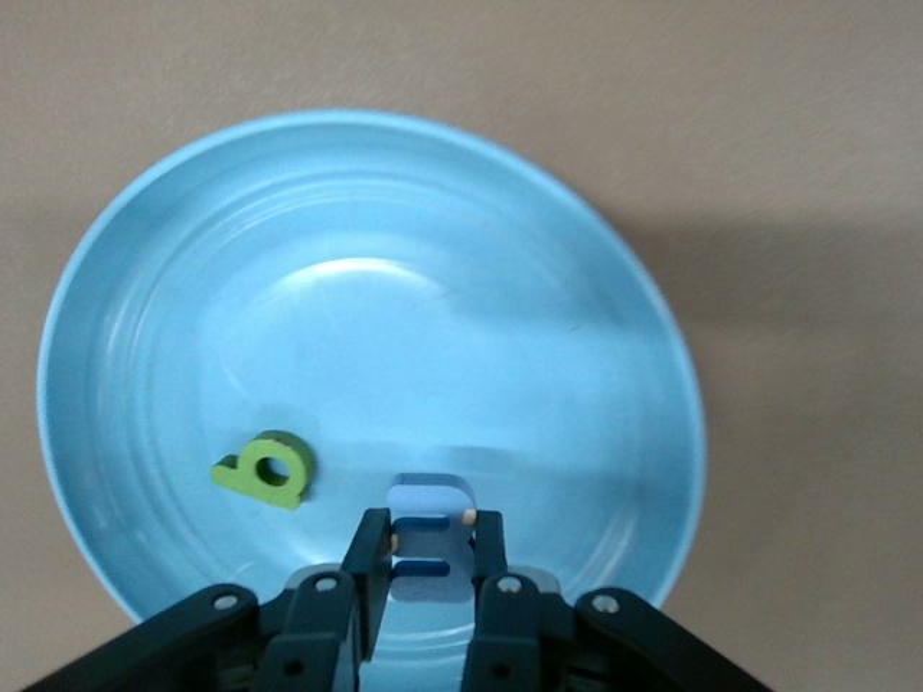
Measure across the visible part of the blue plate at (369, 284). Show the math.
True size ≈ 18.5 cm
Opposite edges: (40, 370), (686, 350)
Size in pixels = √((686 - 40)² + (370 - 350)²) = 646 px
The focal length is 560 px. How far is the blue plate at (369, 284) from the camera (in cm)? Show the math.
Distance = focal length × true size / size in pixels = 560 × 18.5 / 646 = 16.0 cm
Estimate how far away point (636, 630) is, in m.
0.10
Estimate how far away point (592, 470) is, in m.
0.18
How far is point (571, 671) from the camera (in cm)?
10.7
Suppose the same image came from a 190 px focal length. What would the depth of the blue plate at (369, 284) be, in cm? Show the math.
Distance = focal length × true size / size in pixels = 190 × 18.5 / 646 = 5.4 cm
